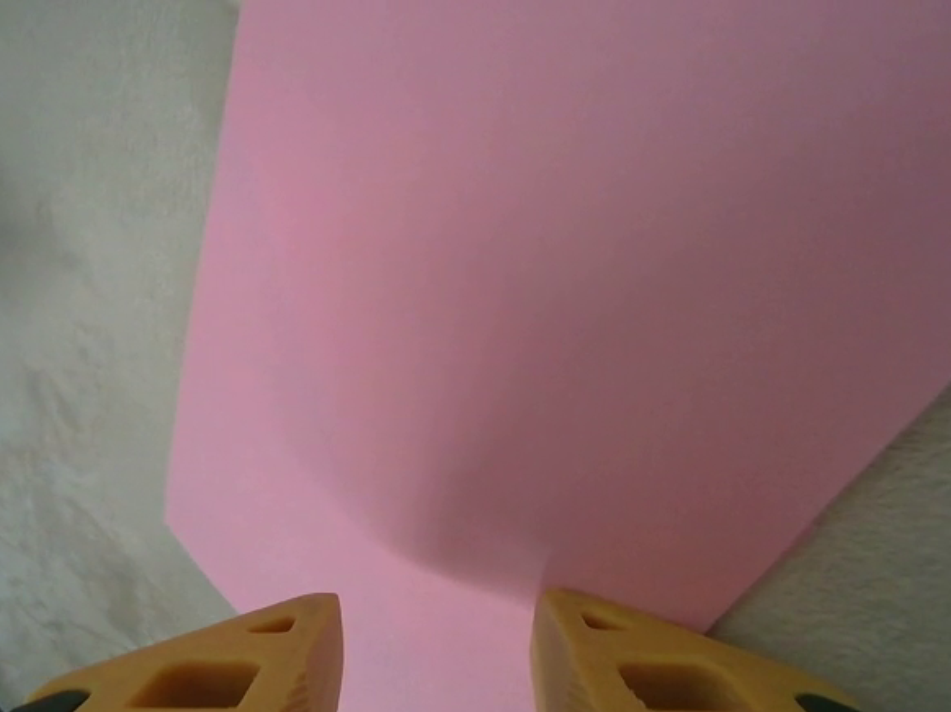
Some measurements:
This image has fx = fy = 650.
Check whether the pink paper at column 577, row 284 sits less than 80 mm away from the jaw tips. yes
